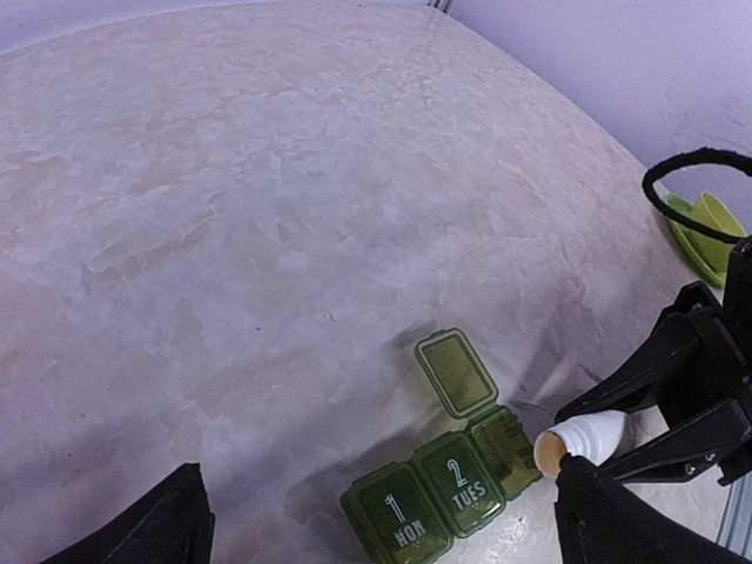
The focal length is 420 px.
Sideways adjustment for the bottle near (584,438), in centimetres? For the bottle near (584,438): 8.5 cm to the right.
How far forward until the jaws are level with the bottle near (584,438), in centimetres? 4.4 cm forward.
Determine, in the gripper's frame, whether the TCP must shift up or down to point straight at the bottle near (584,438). To aim directly at the bottle near (584,438), the end effector must shift, in its own frame, down.
